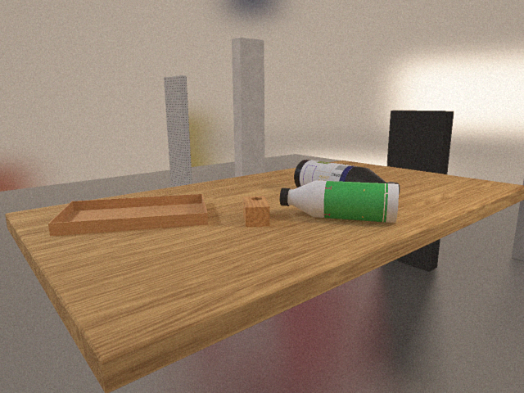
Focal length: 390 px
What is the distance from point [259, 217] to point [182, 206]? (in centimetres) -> 18
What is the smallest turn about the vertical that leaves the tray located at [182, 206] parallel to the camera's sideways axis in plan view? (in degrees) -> 12
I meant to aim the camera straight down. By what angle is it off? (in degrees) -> 76
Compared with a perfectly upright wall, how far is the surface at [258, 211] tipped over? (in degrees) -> 2
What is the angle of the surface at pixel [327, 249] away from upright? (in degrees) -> 90
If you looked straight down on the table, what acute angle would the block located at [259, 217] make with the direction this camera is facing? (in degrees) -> 6
